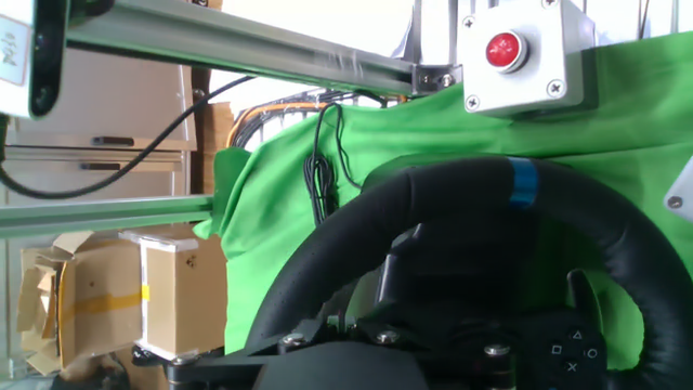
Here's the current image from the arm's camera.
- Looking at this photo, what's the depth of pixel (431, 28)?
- roughly 474 mm
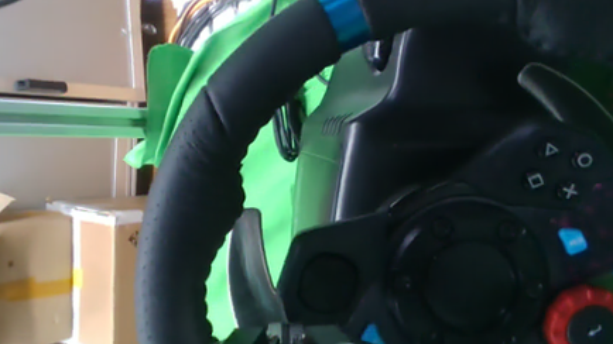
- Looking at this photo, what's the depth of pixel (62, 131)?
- roughly 556 mm
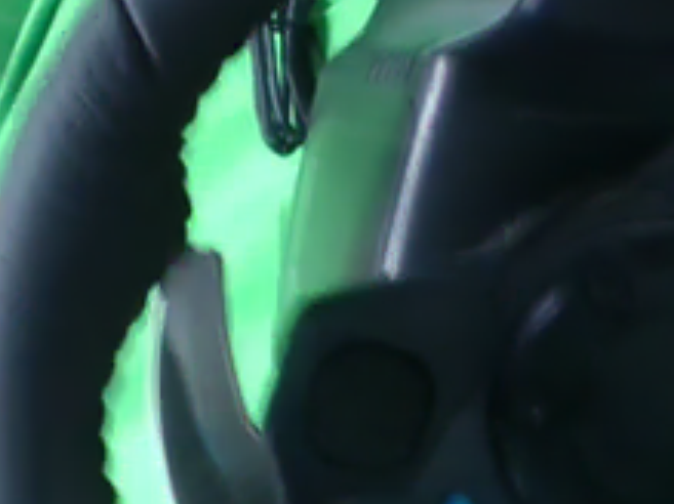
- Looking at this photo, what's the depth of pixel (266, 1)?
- roughly 248 mm
